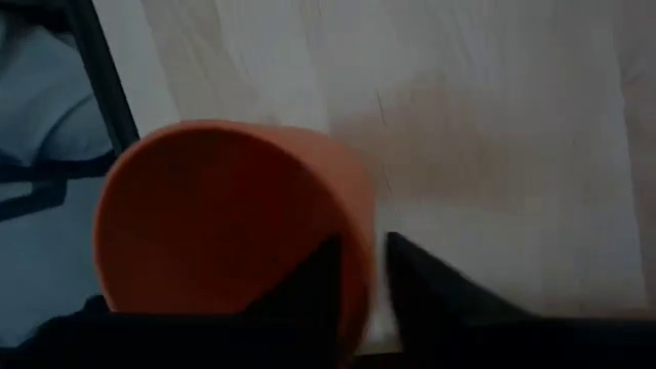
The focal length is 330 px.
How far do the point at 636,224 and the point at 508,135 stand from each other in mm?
68

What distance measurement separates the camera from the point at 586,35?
0.139 m

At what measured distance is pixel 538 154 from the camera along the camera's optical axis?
153 mm

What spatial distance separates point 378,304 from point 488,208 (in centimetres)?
8.0

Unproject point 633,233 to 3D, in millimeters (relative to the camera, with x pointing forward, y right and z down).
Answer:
(149, 138, 21)

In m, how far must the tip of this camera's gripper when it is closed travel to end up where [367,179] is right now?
0.071

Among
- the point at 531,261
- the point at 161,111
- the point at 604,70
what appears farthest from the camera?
the point at 161,111

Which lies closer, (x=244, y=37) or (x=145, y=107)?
(x=244, y=37)

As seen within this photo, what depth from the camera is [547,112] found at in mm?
149

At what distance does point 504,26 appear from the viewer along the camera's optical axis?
146mm

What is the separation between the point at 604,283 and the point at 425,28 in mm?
148

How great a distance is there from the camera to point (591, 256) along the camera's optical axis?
0.511 feet

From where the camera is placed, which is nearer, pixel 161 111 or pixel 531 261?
pixel 531 261

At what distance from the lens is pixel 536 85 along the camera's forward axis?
14.8 cm

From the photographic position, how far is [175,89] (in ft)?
0.643

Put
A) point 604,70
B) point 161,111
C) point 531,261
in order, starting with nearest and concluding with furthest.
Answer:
point 604,70, point 531,261, point 161,111

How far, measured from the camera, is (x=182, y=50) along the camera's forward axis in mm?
190

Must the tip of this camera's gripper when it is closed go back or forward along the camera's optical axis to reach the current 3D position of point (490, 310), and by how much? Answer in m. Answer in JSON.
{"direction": "back", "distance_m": 0.052}

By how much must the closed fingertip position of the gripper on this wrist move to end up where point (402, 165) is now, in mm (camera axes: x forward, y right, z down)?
(61, 26, -29)

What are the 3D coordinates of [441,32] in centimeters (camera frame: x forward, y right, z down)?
(15.3, 5.1, -7.2)

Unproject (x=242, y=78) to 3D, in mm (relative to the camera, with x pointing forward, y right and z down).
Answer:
(184, -49, -60)

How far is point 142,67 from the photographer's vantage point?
0.653 ft

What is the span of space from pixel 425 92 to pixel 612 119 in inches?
3.15

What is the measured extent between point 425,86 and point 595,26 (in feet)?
0.233

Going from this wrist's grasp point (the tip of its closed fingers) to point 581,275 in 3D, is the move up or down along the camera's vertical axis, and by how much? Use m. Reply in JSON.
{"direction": "down", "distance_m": 0.024}

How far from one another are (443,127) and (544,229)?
0.227ft

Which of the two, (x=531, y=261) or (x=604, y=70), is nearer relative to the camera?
(x=604, y=70)
